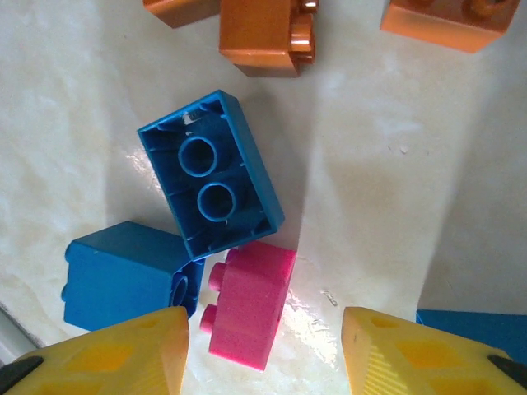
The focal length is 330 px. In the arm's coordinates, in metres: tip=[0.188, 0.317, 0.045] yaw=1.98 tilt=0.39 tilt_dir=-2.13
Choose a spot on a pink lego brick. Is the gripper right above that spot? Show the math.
Pink lego brick: pixel (251, 281)
Where the gripper would land: (269, 314)
Gap right in the picture ≈ -0.005 m
Gap up in the picture ≈ 0.010 m
Picture right, in the arm's axes = (cos(yaw), sin(yaw)) = (cos(1.98), sin(1.98)) = (-0.398, 0.917)
Picture up, in the arm's axes = (-sin(yaw), cos(yaw)) = (-0.917, -0.398)
Move = gap right × picture right + gap up × picture up = -0.005 × (-0.398, 0.917) + 0.010 × (-0.917, -0.398) = (-0.007, -0.009) m
Target = tip + move = (0.188, 0.317) + (-0.007, -0.009) = (0.181, 0.308) m
Length of the move = √((-0.007)² + (-0.009)²) = 0.011 m
Lined up (within 0.02 m)? 0.011 < 0.02, so yes
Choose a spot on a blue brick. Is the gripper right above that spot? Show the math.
Blue brick: pixel (502, 331)
Where the gripper would land: (269, 314)
Gap right in the picture ≈ 0.075 m
Gap up in the picture ≈ -0.011 m
Picture right, in the arm's axes = (cos(yaw), sin(yaw)) = (cos(1.98), sin(1.98)) = (-0.398, 0.917)
Picture up, in the arm's axes = (-sin(yaw), cos(yaw)) = (-0.917, -0.398)
Move = gap right × picture right + gap up × picture up = 0.075 × (-0.398, 0.917) + (-0.011) × (-0.917, -0.398) = (-0.020, 0.073) m
Target = tip + move = (0.188, 0.317) + (-0.020, 0.073) = (0.168, 0.390) m
Length of the move = √((-0.020)² + 0.073²) = 0.076 m
Lined up (within 0.02 m)? 0.076 ≥ 0.02, so no
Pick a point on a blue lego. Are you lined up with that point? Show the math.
Blue lego: pixel (200, 147)
Where the gripper would land: (269, 314)
Gap right in the picture ≈ -0.027 m
Gap up in the picture ≈ 0.051 m
Picture right, in the arm's axes = (cos(yaw), sin(yaw)) = (cos(1.98), sin(1.98)) = (-0.398, 0.917)
Picture up, in the arm's axes = (-sin(yaw), cos(yaw)) = (-0.917, -0.398)
Move = gap right × picture right + gap up × picture up = -0.027 × (-0.398, 0.917) + 0.051 × (-0.917, -0.398) = (-0.036, -0.045) m
Target = tip + move = (0.188, 0.317) + (-0.036, -0.045) = (0.152, 0.272) m
Length of the move = √((-0.036)² + (-0.045)²) = 0.058 m
Lined up (within 0.02 m)? 0.058 ≥ 0.02, so no
